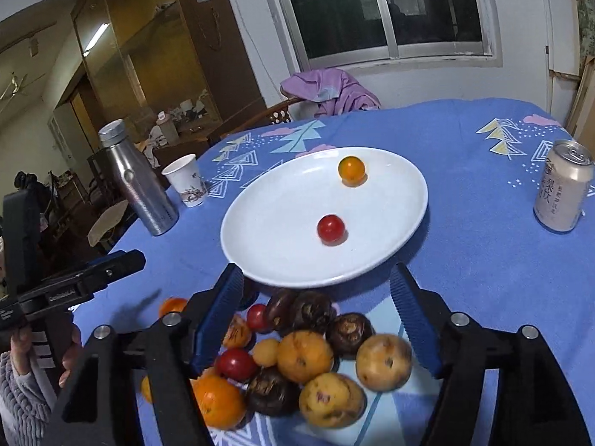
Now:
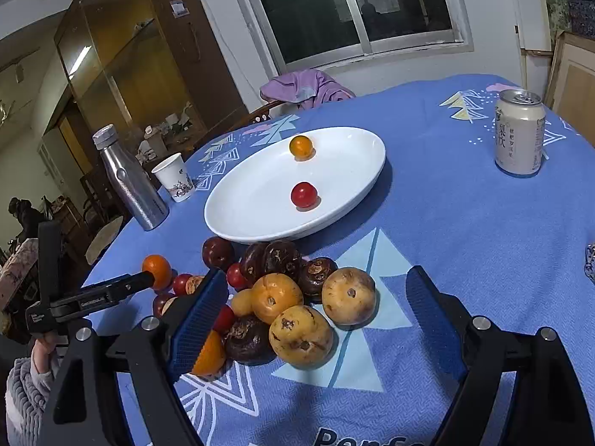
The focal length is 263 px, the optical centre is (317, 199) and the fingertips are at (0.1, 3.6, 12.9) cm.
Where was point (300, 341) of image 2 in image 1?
[334, 412]
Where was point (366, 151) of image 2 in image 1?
[408, 188]
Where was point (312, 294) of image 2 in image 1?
[343, 353]
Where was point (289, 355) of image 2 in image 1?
[320, 423]
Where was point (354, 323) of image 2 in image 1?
[387, 390]
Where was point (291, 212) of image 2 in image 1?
[317, 246]
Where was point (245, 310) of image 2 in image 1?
[269, 362]
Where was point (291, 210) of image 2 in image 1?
[316, 243]
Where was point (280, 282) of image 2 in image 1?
[311, 343]
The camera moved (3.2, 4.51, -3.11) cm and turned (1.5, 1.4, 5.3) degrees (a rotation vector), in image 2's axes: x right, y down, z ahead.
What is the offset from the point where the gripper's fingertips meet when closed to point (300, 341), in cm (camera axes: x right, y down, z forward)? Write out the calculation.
Match in image 1: (334, 412)
Lens distortion: too large to triangulate
Depth ≈ 15.6 cm
Right of the camera ≈ -1.1 cm
Down from the camera ≈ 9.4 cm
Offset = (right, down, depth) − fingertips = (-1.1, 9.4, 15.6) − (0.1, 3.6, 12.9) = (-1.2, 5.8, 2.7) cm
If I closed now, would that point be between the fingertips? no
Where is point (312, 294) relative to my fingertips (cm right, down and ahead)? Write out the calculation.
Match in image 1: (343, 353)
Lens distortion: too large to triangulate
Depth ≈ 21.0 cm
Right of the camera ≈ -0.5 cm
Down from the camera ≈ 8.0 cm
Offset = (right, down, depth) − fingertips = (-0.5, 8.0, 21.0) − (0.1, 3.6, 12.9) = (-0.6, 4.4, 8.1) cm
If I closed now, would that point be between the fingertips? no
